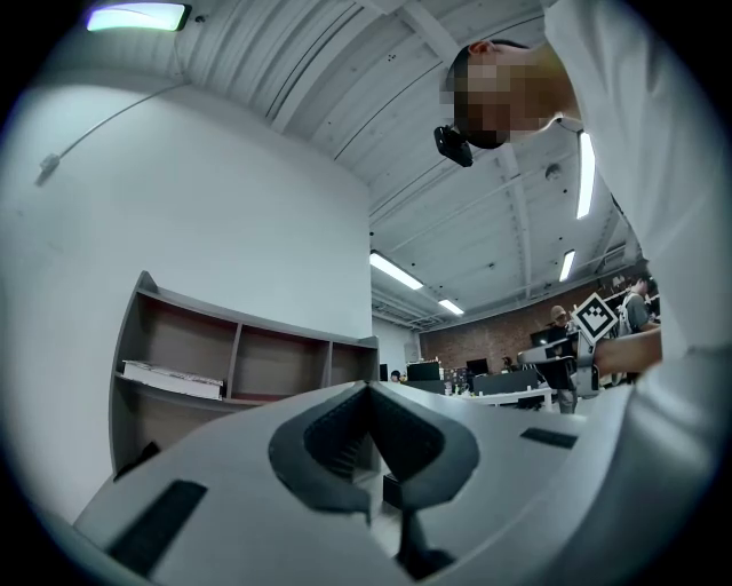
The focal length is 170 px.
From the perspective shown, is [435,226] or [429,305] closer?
[435,226]

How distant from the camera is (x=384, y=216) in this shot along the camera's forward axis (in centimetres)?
201.8

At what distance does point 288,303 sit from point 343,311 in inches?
11.18

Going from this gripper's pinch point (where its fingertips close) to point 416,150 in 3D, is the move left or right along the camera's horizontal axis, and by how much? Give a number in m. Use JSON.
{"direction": "right", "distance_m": 0.483}

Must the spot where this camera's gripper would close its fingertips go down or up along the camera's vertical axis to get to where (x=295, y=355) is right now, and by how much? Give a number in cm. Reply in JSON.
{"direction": "down", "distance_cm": 17.6}

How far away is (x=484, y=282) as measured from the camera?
3295mm

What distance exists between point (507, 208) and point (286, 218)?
2.51 meters

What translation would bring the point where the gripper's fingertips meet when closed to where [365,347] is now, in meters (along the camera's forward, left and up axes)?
(0.605, 0.002, -0.170)

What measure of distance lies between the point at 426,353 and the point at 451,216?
4327 millimetres

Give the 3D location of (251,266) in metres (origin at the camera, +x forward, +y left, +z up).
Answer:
(0.588, 0.433, 0.111)

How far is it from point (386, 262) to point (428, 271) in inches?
53.02

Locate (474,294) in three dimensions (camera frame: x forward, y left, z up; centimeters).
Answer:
(383.1, -271.6, 0.9)

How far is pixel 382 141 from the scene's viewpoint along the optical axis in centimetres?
123.0

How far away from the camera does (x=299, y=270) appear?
74.2 centimetres

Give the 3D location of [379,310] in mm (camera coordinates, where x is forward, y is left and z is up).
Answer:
(4635, -411, -426)

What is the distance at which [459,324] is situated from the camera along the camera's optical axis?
4.66 metres

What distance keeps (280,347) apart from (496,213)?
268.0 centimetres

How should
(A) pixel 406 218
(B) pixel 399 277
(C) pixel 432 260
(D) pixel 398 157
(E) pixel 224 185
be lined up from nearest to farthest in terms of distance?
(E) pixel 224 185
(D) pixel 398 157
(A) pixel 406 218
(B) pixel 399 277
(C) pixel 432 260

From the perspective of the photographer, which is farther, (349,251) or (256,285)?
(349,251)

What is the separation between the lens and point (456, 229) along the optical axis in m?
2.12

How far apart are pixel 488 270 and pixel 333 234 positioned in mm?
3269

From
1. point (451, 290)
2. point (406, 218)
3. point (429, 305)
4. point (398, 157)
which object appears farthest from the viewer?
point (429, 305)

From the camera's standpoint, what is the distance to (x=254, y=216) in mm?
650

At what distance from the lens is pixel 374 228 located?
2.19 m

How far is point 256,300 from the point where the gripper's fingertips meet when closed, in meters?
0.61

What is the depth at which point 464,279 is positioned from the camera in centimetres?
327.1

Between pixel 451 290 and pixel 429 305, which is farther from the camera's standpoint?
pixel 429 305
